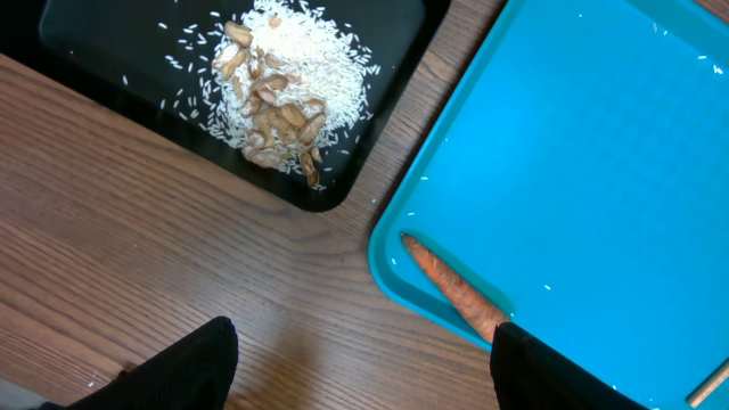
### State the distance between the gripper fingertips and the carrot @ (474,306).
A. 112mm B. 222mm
B

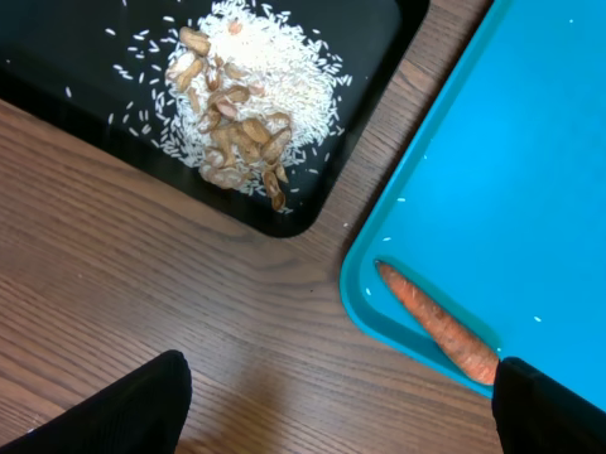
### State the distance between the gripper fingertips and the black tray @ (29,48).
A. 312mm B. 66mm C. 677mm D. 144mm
A

